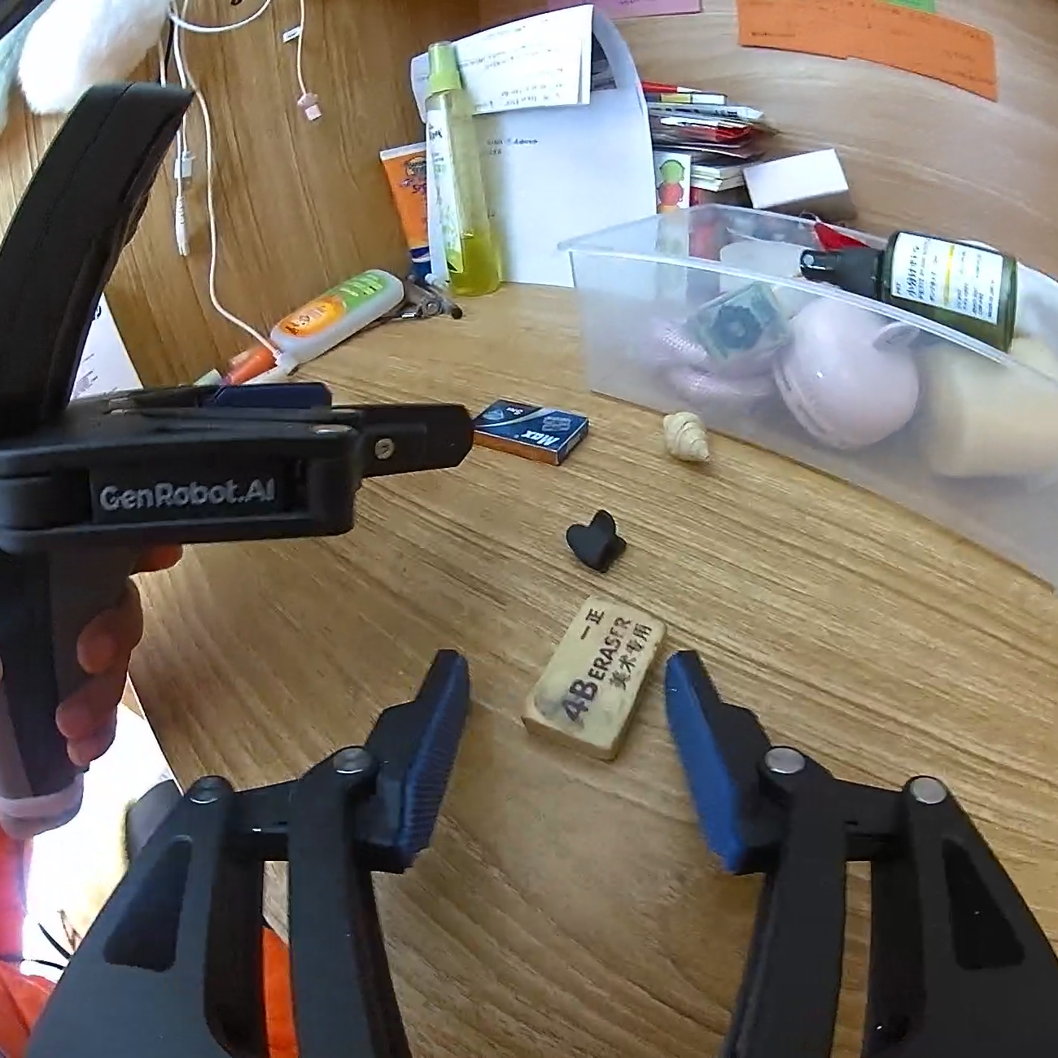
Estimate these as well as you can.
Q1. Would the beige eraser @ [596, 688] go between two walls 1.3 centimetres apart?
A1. no

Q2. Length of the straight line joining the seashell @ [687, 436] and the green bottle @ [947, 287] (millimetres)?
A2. 117 millimetres

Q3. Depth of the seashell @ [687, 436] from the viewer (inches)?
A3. 7.2 inches

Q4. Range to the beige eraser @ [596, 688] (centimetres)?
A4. 11.9 centimetres

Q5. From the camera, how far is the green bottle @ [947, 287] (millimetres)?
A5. 118 millimetres

